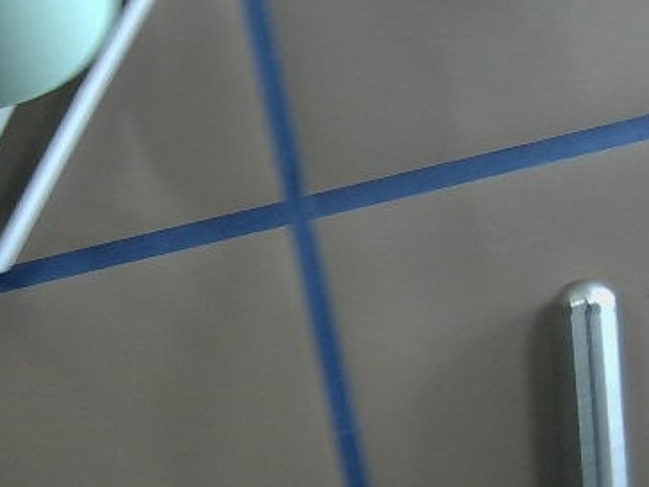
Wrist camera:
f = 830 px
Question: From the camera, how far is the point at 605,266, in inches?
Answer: 13.2 inches

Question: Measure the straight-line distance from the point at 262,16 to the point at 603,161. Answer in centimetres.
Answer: 15.1 centimetres

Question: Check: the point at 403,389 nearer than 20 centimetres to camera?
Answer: no

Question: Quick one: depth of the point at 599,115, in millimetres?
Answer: 334 millimetres

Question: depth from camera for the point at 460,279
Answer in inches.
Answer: 13.2 inches

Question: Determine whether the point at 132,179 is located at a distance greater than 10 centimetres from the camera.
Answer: yes

